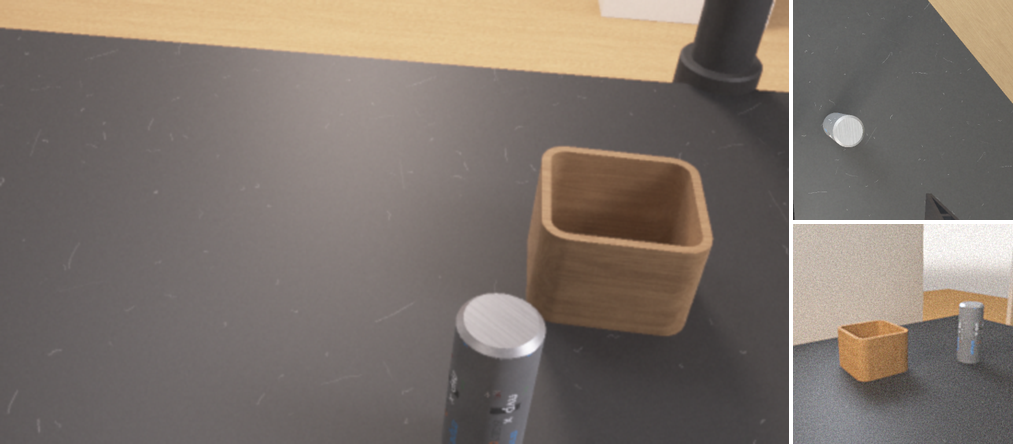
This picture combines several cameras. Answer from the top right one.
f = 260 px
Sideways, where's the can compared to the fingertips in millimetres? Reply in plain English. Estimate: 24 mm left.
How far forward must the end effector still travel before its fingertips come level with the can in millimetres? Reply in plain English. About 287 mm along the axis.
